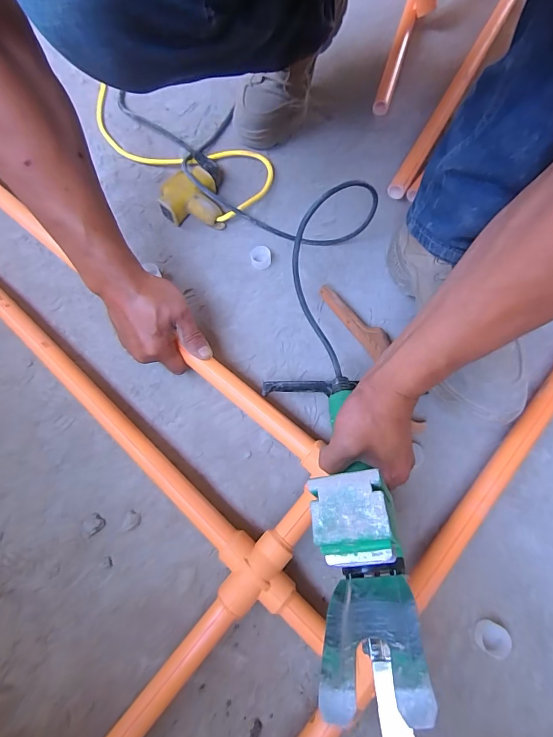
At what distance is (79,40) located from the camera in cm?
25.6

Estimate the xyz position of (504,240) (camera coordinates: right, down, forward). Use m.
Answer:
(0.157, -0.089, 0.257)

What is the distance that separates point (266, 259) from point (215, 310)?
10.4cm

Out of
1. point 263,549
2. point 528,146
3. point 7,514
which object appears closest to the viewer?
point 528,146

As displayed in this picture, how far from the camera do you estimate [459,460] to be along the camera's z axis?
16.81 inches

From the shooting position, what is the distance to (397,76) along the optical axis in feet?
2.07

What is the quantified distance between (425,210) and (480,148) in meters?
0.08

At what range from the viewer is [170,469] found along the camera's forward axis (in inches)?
15.80

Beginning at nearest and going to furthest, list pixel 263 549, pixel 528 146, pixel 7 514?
pixel 528 146 < pixel 263 549 < pixel 7 514

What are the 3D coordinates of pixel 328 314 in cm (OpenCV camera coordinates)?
(6.9, -7.2, 49.8)

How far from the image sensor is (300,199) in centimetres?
56.8

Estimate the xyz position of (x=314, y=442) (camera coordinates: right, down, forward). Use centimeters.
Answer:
(4.0, 7.8, 39.4)

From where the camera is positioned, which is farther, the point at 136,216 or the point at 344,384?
the point at 136,216

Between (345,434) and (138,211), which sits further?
(138,211)

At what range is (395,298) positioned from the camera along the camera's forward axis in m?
0.50

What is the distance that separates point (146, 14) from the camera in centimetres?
24.5

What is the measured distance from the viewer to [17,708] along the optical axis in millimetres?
364

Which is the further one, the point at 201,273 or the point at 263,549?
the point at 201,273

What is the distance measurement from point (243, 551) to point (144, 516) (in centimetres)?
13.0

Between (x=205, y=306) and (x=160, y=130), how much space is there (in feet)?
1.10

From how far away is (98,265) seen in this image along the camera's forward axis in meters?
0.39

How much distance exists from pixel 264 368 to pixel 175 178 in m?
0.31

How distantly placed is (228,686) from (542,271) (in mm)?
446
